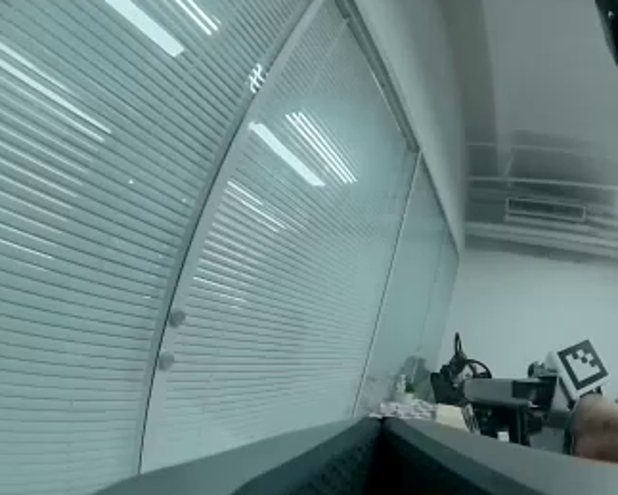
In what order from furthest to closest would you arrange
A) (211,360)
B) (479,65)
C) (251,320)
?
(479,65)
(251,320)
(211,360)

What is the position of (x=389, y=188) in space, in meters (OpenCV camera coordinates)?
(0.454, -0.353, 1.622)

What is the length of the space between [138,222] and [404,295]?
1795mm

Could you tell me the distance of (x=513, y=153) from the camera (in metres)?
2.852

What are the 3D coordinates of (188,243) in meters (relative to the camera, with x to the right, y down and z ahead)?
(-0.290, -0.012, 0.701)

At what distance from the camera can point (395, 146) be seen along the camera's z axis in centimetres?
161.7

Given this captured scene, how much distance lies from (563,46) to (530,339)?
3.510 meters

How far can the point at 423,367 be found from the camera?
9.423 feet

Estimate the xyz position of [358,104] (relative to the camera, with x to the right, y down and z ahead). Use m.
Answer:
(0.204, -0.663, 1.261)

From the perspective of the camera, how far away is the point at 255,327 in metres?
0.907

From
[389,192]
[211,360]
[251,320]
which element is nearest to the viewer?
[211,360]

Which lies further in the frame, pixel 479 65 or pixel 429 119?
pixel 479 65

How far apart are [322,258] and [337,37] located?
0.914 metres

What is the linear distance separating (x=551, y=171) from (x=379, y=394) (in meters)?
3.372

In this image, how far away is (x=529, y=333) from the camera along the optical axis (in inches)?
121.42

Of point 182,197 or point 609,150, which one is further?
point 609,150

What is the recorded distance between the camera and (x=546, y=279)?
3.223 meters

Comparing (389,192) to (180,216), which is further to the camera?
(389,192)

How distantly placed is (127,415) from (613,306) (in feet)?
16.741

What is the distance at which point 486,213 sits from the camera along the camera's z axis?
3628mm

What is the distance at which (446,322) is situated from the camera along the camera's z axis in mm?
3680

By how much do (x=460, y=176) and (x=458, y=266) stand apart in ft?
4.994

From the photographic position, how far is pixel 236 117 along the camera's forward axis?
0.769 meters
